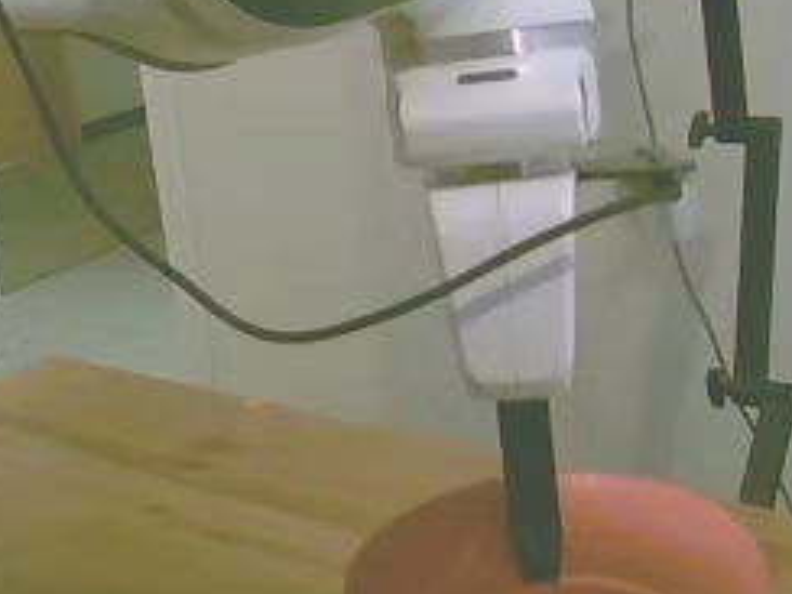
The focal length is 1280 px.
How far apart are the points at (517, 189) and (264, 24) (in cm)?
10.4
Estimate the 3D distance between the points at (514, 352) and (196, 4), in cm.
16.5
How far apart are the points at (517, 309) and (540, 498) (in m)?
0.129
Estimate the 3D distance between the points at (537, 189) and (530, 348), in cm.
5.4
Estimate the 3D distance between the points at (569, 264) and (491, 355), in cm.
4.0
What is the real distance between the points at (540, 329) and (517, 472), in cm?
11.5
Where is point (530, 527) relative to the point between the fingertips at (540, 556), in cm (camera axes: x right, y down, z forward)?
-0.7, -1.5, -1.1
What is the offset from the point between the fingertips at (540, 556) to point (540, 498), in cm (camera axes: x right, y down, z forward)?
-0.4, -2.8, -1.6
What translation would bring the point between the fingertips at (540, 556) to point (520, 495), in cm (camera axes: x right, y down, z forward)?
-1.2, -2.9, -1.5
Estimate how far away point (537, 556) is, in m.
0.530
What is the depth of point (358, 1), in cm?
44.2
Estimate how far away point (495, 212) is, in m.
0.432
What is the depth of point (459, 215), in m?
0.435
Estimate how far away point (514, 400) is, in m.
0.511
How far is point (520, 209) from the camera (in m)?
0.430
